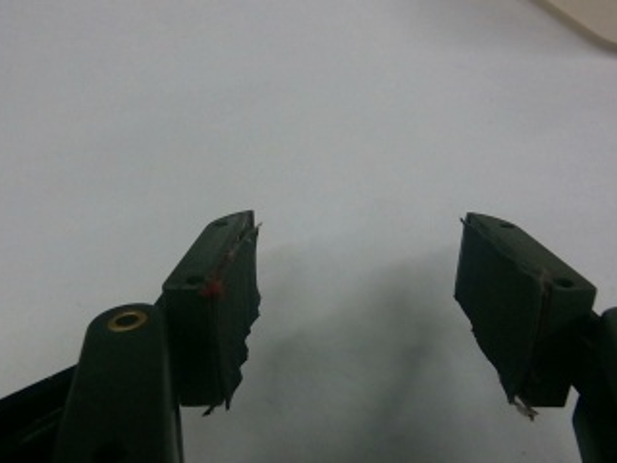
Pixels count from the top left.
From where the picture was taken, the point at 386,323 is about 12.3 centimeters away.
The 3D distance between the point at 24,253 and the point at 56,97 comes to 8.9 centimeters.
Looking at the point at 205,321 and the point at 24,253, what sits nearer the lens is the point at 205,321.
Of the point at 107,276 and the point at 56,97, the one nearer the lens is the point at 107,276.
The point at 402,307 is more remote from the camera than the point at 511,282 by 4.8 centimeters.
